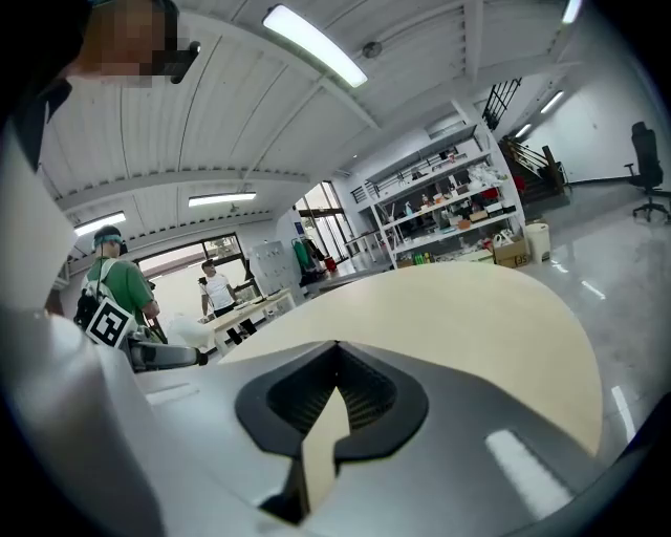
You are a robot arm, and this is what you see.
In the depth comparison of point (280, 159) and point (277, 132), the closer one is point (277, 132).
Point (413, 323) sits 1.1 feet from the camera.
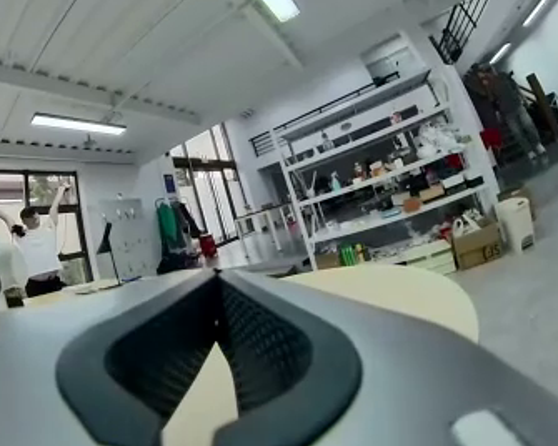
In the depth comparison of point (252, 155) and point (29, 72), the closer one is point (29, 72).
Point (155, 35) sits 5.3 feet from the camera.
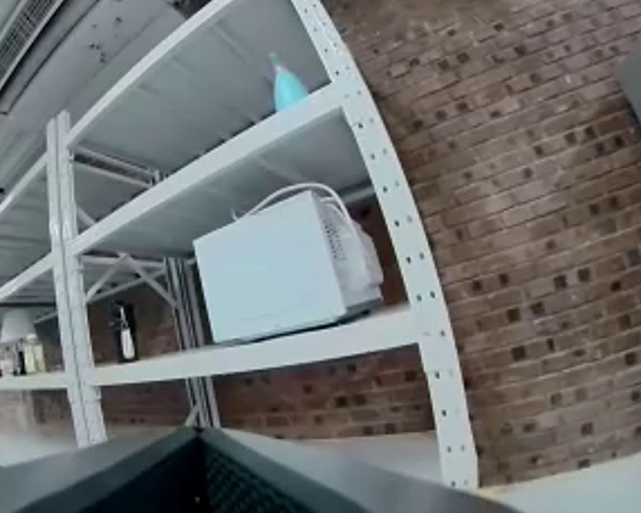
In the depth comparison of point (142, 213) and point (352, 202), the closer one is point (142, 213).
Point (283, 334) sits 2.2 feet from the camera.
